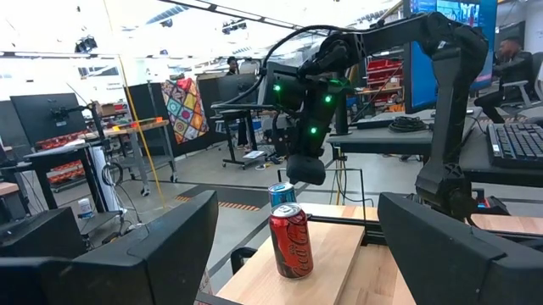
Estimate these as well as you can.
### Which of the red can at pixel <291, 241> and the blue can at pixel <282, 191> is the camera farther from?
The blue can

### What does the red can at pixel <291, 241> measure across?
Around 0.061 metres

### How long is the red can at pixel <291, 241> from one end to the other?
Around 0.131 metres

